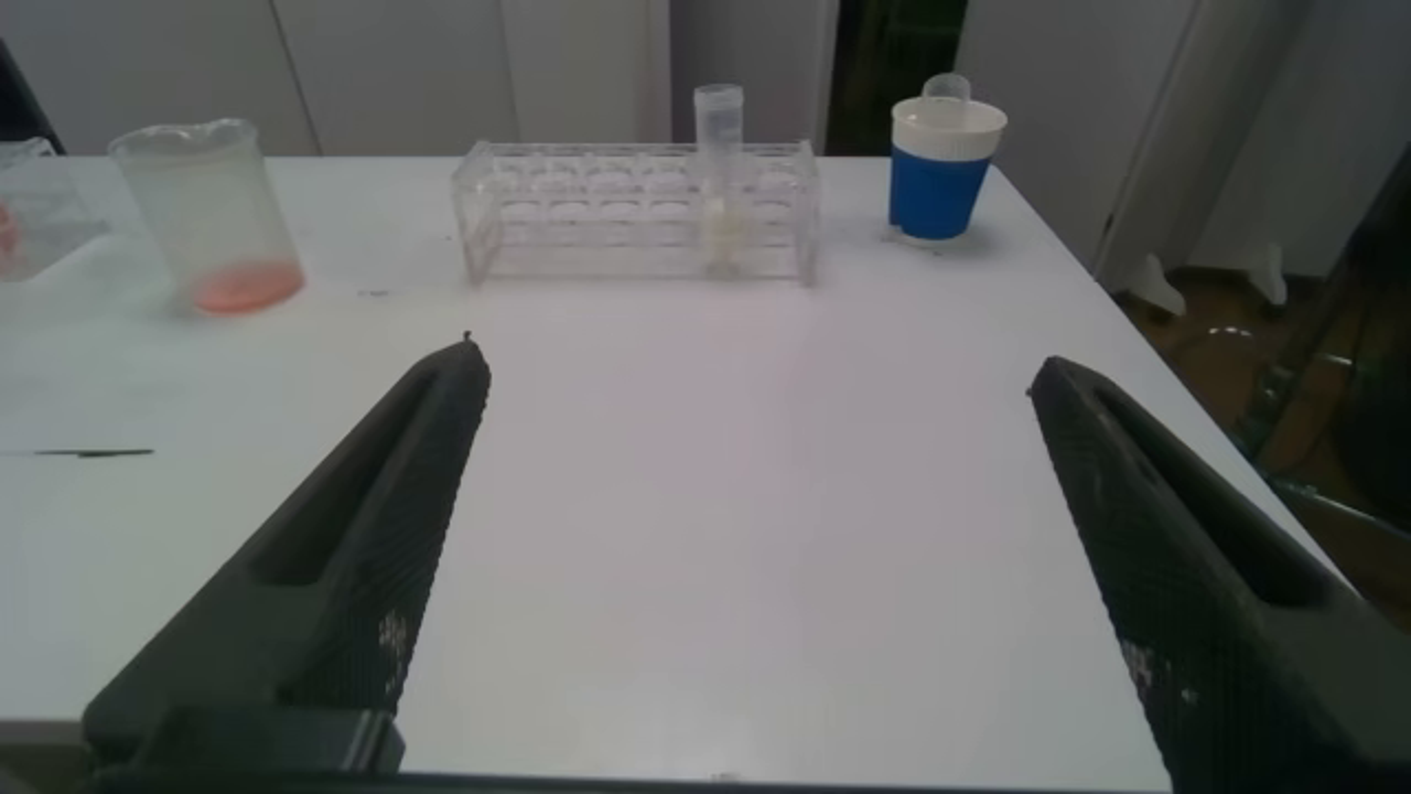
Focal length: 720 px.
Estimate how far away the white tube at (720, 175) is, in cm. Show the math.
Physical size ≈ 12.2 cm
Opposite edges: (718, 84), (724, 276)
Size in pixels = sqrt((724 - 718)^2 + (276 - 84)^2) = 192 px
Depth = focal length * physical size / size in pixels = 720 * 12.2 / 192 = 45.8 cm
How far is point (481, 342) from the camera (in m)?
0.438
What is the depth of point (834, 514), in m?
0.331
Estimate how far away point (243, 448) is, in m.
0.367
